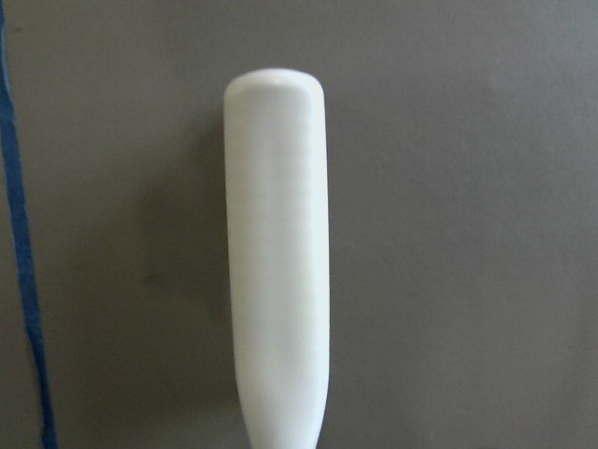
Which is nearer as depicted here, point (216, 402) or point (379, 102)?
point (379, 102)

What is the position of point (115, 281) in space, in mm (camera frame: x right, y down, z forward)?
(-101, 32, 236)

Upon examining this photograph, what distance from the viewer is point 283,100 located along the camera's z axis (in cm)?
16.3

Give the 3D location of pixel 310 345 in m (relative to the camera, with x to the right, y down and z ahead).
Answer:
(0.004, 0.049, 0.173)

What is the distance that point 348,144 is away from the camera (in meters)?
0.221

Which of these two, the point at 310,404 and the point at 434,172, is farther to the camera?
the point at 434,172

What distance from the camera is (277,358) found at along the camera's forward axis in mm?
170

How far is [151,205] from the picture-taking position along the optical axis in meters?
0.231

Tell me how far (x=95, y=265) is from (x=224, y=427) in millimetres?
114

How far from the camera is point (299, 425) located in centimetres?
17.2

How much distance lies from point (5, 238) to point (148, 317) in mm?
90

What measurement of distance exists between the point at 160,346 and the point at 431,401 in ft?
0.491

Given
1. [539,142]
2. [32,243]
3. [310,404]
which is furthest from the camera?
[32,243]

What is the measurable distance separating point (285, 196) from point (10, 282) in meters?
0.177

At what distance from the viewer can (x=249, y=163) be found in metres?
0.166

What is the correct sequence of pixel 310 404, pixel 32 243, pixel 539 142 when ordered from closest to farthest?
pixel 310 404 < pixel 539 142 < pixel 32 243

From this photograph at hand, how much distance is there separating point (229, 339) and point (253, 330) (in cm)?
6.8

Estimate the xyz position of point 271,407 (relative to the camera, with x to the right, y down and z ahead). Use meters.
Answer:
(-0.011, 0.073, 0.171)

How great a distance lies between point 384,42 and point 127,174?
149 millimetres

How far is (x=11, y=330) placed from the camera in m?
0.242

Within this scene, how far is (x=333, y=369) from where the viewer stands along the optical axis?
0.764ft

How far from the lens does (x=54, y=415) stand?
245mm

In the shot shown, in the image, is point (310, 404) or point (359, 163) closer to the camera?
point (310, 404)
